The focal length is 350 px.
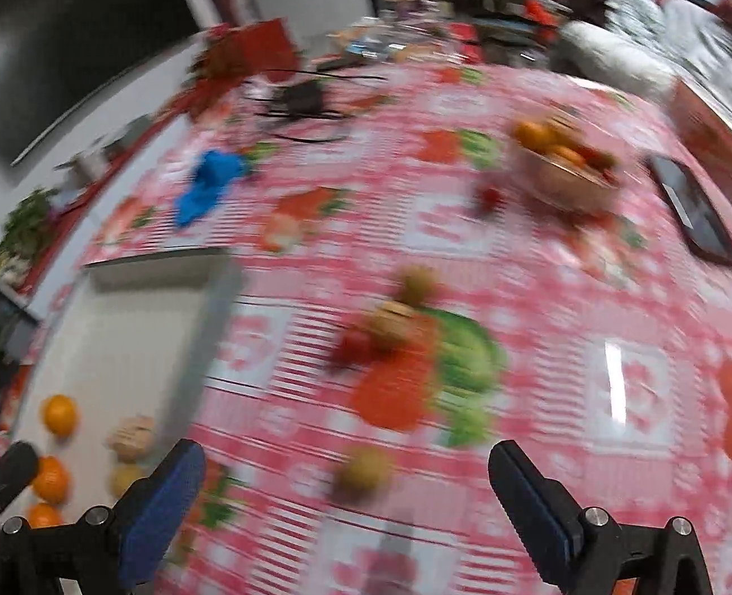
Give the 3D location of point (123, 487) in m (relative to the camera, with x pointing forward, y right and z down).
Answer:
(0.146, -0.145, 0.109)

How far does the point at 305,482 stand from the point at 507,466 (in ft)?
0.368

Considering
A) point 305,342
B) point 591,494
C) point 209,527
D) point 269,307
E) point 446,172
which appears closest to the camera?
point 591,494

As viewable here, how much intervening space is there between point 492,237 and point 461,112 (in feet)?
0.736

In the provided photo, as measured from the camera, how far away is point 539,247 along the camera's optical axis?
0.227 meters

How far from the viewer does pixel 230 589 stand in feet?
0.414

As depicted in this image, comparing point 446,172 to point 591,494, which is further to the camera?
point 446,172

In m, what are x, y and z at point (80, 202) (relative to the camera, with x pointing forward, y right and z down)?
(1.235, -1.383, -0.532)

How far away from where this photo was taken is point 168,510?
0.230ft

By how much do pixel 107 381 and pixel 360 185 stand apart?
0.279 meters

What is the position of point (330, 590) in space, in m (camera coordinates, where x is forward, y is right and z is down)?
(0.124, -0.015, 0.141)

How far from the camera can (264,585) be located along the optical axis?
127 mm

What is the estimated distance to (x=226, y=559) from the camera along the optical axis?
137 mm

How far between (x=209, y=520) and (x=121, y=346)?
17.6 cm

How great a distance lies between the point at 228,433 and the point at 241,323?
8.0 centimetres

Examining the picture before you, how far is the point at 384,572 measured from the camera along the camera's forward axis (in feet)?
0.416

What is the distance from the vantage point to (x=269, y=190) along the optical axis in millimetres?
330

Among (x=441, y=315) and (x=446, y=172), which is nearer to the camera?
(x=441, y=315)

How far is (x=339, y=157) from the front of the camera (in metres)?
0.341

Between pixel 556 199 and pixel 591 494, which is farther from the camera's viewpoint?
pixel 556 199

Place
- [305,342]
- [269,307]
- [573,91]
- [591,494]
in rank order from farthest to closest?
1. [573,91]
2. [269,307]
3. [305,342]
4. [591,494]

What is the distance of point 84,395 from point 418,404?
27.9 cm

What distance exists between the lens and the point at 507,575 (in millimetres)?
114
